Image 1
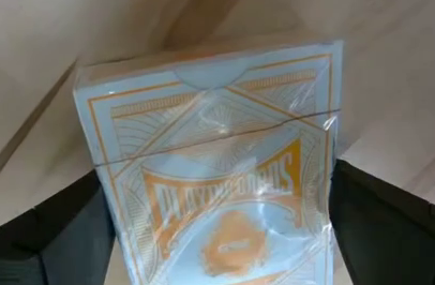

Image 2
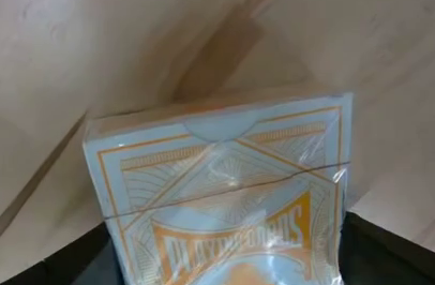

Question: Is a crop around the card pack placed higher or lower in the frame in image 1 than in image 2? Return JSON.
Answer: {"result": "higher"}

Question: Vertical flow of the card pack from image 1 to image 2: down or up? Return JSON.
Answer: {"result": "down"}

